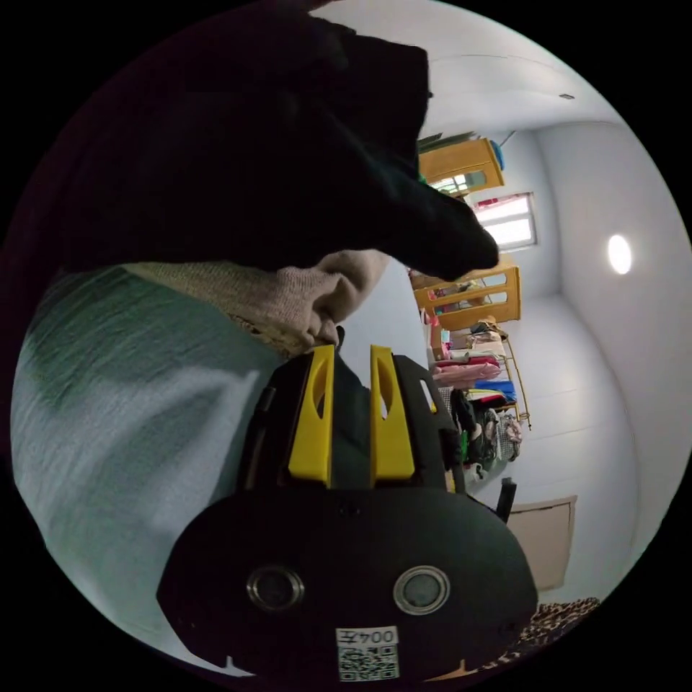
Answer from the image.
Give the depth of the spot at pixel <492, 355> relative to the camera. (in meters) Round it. 2.08 meters.
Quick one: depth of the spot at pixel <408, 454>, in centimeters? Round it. It's about 7 centimeters away.
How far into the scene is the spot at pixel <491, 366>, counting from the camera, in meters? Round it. Estimated at 2.03 meters.
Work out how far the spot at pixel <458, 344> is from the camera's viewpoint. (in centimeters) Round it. About 269 centimeters from the camera.
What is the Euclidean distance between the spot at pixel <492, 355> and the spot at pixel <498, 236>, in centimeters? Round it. Estimated: 214 centimeters.
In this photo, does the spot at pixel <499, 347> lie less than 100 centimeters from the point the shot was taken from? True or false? False
